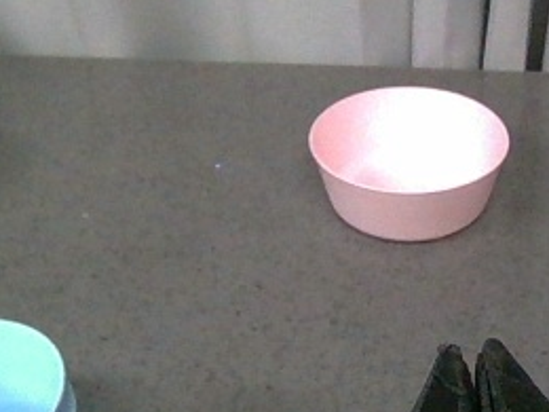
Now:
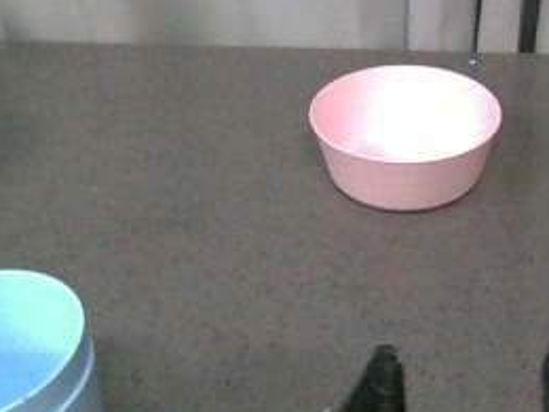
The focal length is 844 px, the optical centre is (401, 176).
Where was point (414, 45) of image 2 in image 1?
[419, 61]
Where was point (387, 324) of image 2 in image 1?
[389, 365]
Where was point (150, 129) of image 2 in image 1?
[145, 151]
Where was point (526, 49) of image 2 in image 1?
[534, 67]
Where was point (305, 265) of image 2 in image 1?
[303, 299]
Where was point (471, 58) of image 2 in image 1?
[477, 76]
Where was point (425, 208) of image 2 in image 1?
[429, 238]
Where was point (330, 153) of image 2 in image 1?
[330, 180]
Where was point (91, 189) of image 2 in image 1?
[82, 214]
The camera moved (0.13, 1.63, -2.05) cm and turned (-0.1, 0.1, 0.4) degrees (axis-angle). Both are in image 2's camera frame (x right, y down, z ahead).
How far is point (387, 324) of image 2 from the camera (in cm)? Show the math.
Match in image 1: (389, 365)
Lens distortion: small
With the camera's turn undone = (389, 365) rotated by (0.1, -0.1, -0.4) degrees = (389, 364)
Parallax in y = 364 - 324 = 40 px
Pixels from centre = 364 - 176 = 188 px
Depth = (focal length * move down - pixels from centre * move ahead) / parallax = (844 * 1.63 - 188 * (-2.05)) / 40 = (1375.72 - (-385.4)) / 40 = 1761.12 / 40 = 44.0 cm
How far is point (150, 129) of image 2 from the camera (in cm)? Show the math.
Match in image 1: (145, 151)
Lens distortion: small
With the camera's turn undone = (145, 151) rotated by (0.1, -0.1, -0.4) degrees = (143, 151)
Parallax in y = 151 - 129 = 22 px
Pixels from centre = 151 - 176 = -25 px
Depth = (focal length * move down - pixels from centre * move ahead) / parallax = (844 * 1.63 - (-25) * (-2.05)) / 22 = (1375.72 - 51.25) / 22 = 1324.47 / 22 = 60.2 cm
